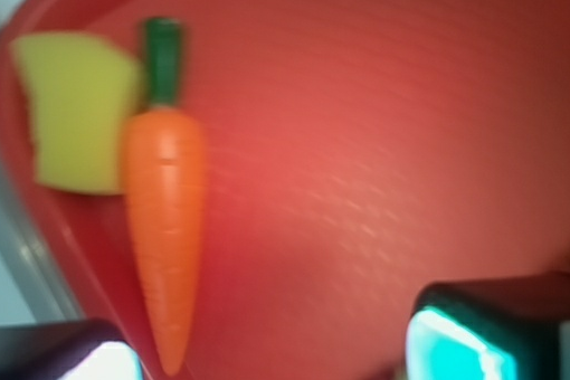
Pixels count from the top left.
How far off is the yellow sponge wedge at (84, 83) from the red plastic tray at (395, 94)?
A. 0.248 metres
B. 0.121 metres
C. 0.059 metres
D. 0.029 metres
B.
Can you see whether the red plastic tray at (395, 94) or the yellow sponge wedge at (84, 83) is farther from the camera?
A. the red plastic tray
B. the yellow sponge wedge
A.
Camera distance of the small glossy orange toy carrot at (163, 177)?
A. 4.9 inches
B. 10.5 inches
A.
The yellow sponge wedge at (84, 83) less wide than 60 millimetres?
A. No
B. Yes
B.
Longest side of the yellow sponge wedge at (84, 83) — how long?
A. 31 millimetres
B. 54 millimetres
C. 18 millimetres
B.
